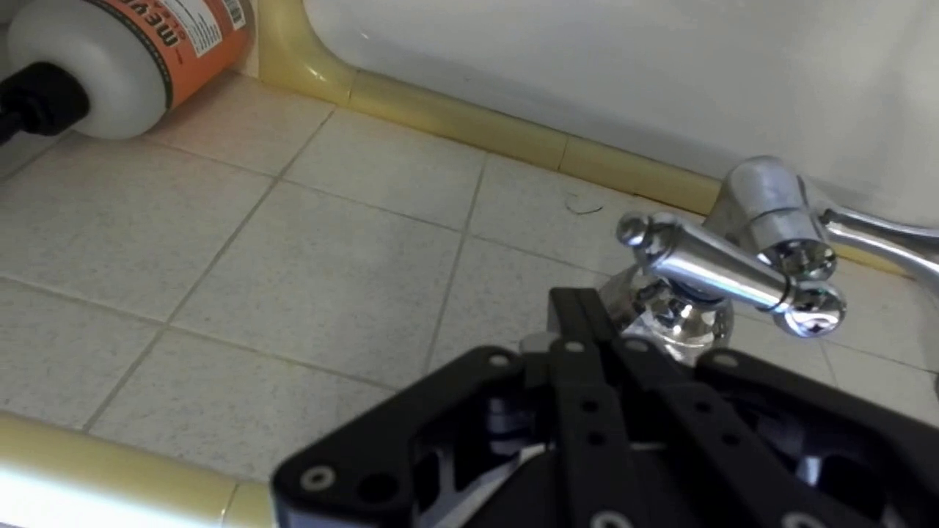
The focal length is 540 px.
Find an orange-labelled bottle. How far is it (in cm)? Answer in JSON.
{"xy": [136, 62], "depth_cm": 24.9}
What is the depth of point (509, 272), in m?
0.294
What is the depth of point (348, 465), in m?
0.088
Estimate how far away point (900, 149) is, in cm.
37.4
